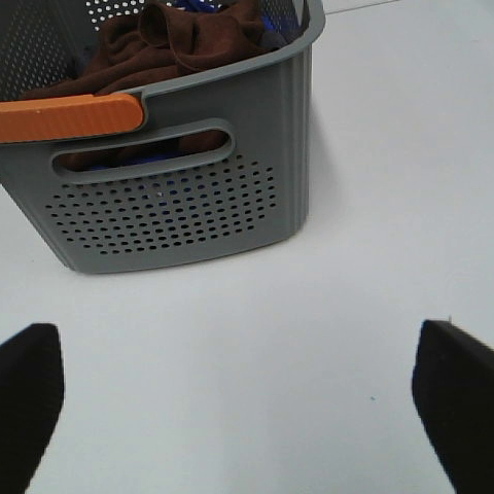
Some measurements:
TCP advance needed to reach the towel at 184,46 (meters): 0.36
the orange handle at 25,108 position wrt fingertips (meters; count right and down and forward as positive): -0.12, -0.03, 0.20
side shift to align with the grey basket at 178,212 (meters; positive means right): -0.04
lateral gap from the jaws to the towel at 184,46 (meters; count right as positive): -0.04
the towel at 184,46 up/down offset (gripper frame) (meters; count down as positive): -0.06
